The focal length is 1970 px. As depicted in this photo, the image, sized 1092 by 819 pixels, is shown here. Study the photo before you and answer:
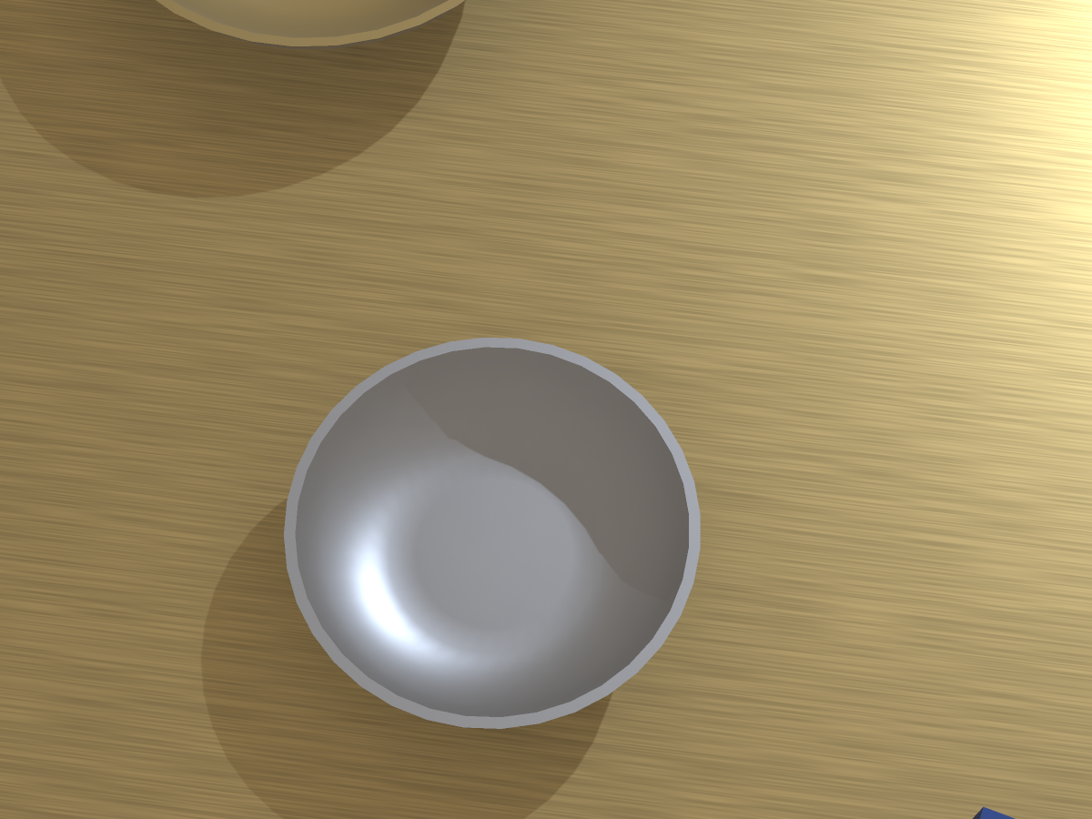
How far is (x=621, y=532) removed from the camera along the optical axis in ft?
1.774

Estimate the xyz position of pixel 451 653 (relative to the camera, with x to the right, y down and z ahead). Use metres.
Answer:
(-0.025, 0.065, 0.528)

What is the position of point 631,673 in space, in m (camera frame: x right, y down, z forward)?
(0.022, 0.068, 0.505)

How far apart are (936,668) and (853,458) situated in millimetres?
64

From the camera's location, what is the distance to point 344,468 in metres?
0.539

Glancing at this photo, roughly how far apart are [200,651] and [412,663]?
5.9 cm

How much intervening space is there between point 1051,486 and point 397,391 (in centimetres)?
18.5

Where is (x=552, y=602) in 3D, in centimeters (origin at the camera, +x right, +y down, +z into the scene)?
(0.2, 5.2, 53.5)

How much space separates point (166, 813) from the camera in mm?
516

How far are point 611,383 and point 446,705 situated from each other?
99 mm

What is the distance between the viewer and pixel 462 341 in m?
0.543

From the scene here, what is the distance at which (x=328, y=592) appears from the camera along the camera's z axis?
524 mm

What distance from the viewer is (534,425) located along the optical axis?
0.552 metres

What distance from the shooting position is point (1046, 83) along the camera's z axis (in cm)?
60.7

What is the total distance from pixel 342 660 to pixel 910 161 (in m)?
0.232

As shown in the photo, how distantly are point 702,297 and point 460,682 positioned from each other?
13.7 cm

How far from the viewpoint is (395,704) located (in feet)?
1.645

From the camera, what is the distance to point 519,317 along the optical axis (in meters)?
0.574
